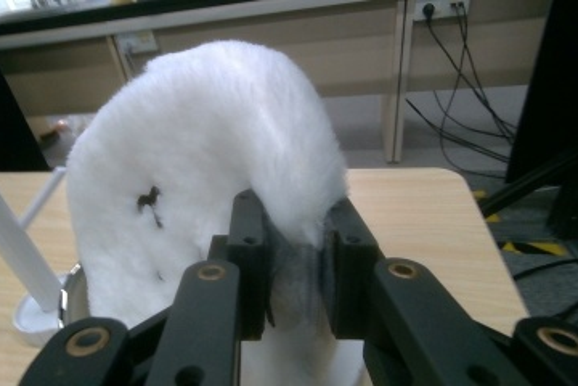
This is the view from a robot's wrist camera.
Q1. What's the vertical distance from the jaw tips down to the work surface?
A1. The drop is 13.6 cm.

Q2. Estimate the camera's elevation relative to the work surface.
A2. The camera is at 20.3 cm.

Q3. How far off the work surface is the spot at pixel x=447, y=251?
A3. Its height is 0.0 cm.

